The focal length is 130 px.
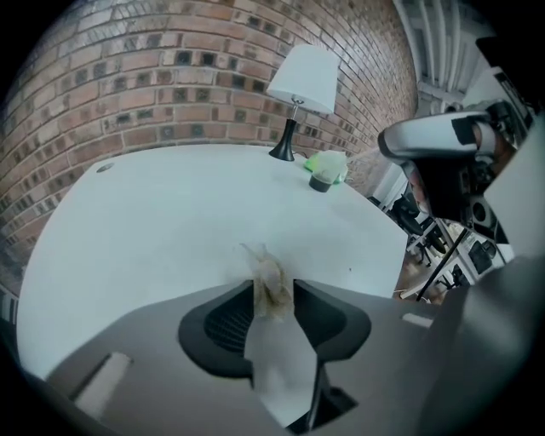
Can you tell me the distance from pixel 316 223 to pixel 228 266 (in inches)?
5.84

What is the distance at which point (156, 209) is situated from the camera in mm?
145

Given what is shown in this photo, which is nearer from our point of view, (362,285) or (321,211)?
(362,285)

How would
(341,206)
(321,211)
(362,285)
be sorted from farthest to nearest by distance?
(341,206), (321,211), (362,285)

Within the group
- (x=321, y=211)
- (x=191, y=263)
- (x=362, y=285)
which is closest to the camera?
(x=191, y=263)

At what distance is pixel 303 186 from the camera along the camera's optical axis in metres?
0.29

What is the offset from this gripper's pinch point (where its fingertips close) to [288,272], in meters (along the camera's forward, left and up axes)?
(0.021, -0.010, -0.006)

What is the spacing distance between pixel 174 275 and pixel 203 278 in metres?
0.03

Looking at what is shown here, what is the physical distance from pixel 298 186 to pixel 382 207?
298.1 centimetres

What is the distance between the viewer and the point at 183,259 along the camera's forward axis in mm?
112

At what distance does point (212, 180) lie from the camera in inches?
8.95

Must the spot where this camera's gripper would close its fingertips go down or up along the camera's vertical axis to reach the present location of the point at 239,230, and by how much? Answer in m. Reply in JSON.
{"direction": "up", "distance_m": 0.038}

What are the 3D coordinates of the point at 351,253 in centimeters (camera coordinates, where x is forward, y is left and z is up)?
(17.1, -11.9, -5.3)

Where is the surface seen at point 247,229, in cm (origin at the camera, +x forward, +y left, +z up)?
(16.1, 3.1, -1.5)

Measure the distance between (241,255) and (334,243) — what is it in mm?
134

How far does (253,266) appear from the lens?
129mm

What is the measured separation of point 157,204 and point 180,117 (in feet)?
1.17

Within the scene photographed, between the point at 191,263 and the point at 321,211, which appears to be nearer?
the point at 191,263

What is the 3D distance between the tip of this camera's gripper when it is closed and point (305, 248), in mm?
63

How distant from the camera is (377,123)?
0.85 meters

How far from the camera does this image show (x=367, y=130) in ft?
2.79

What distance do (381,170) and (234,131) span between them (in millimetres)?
2657

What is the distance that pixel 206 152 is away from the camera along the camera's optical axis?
1.104 feet

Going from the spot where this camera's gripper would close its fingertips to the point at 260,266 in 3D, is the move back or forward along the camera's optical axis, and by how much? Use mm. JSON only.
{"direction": "forward", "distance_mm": 24}

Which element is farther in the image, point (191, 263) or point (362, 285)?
point (362, 285)

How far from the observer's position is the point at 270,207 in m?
0.21

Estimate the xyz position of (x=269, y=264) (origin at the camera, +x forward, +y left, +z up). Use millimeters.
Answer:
(136, 3, -51)
